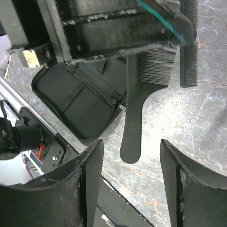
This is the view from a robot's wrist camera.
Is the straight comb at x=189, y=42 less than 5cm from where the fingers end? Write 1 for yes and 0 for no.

0

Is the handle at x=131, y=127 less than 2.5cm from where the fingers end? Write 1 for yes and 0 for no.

1

